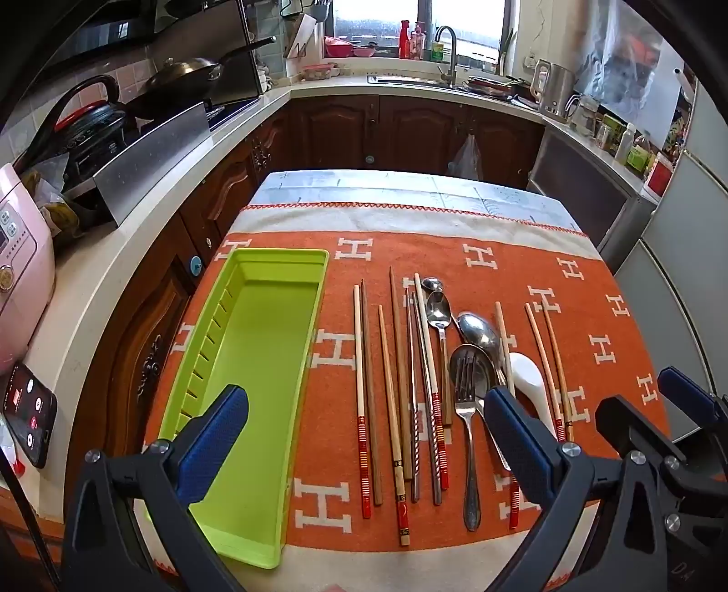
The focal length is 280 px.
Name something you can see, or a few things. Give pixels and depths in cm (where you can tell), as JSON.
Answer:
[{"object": "fridge", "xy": [682, 283]}, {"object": "phone", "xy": [30, 409]}, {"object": "lime-green plastic tray", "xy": [264, 346], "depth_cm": 27.5}, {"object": "fork", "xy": [468, 437], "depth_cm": 22.1}, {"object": "white ceramic spoon", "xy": [530, 382], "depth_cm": 23.3}, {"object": "sink", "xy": [422, 81], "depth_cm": 104.2}]

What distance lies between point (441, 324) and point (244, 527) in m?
0.277

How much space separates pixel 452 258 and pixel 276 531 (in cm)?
35.8

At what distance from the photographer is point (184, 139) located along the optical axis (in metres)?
0.383

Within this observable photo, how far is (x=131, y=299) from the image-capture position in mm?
279

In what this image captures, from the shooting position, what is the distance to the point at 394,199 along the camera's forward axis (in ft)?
1.466

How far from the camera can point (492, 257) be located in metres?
0.363

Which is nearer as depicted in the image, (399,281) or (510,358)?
(510,358)

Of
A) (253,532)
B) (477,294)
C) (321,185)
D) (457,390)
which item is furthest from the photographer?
(321,185)

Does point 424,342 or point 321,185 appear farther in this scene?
point 321,185

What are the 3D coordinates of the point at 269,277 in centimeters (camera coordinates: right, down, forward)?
(-11.2, -3.9, 32.2)

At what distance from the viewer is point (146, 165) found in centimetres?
29.8

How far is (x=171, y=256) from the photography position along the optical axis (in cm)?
37.2

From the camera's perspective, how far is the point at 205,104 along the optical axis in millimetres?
580

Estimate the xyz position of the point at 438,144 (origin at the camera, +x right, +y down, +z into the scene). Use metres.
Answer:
(0.324, -0.701, 1.007)

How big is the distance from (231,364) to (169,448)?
0.211 meters

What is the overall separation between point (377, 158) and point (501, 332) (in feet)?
3.437

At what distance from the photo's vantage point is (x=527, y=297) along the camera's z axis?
1.055ft
